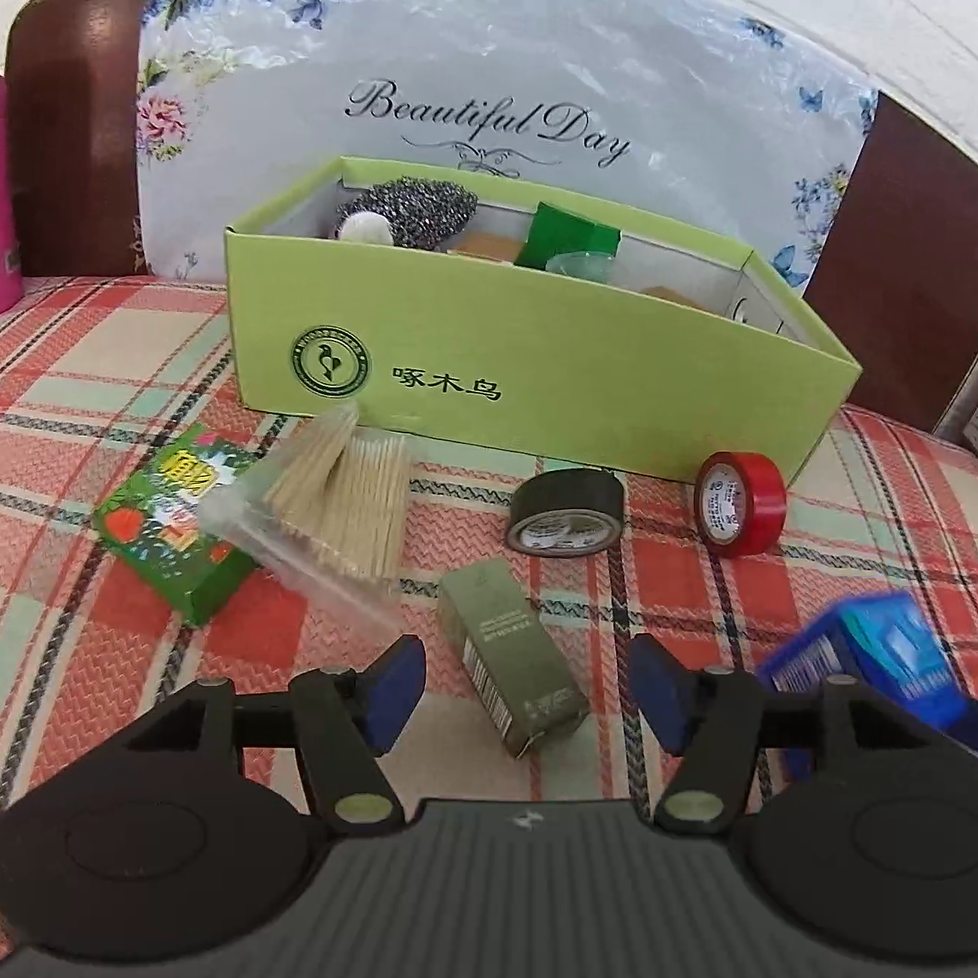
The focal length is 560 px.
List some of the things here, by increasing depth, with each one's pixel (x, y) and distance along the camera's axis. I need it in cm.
- dark green small box: [526, 684]; 15.5 cm
- dark green small box: [150, 520]; 16.4 cm
- black tape roll: [571, 512]; 20.4 cm
- light green cardboard box: [697, 347]; 21.2 cm
- red tape roll: [740, 499]; 22.2 cm
- brown box: [483, 245]; 27.0 cm
- green block: [554, 231]; 29.8 cm

